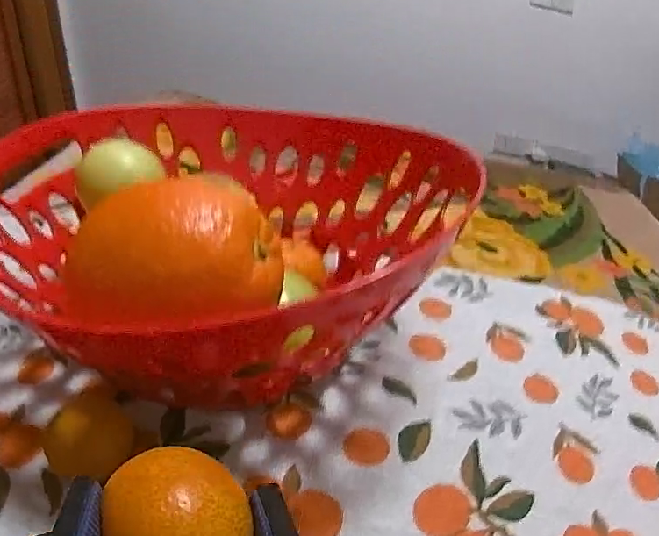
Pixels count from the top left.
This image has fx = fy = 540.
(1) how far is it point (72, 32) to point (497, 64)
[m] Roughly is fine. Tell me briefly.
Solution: Looks like 1.8 metres.
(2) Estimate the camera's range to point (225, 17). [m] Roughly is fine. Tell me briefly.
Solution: Its depth is about 2.0 metres.
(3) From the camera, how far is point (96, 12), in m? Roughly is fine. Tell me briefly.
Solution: About 2.0 metres from the camera.
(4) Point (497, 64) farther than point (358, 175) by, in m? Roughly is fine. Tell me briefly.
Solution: 1.6 metres.
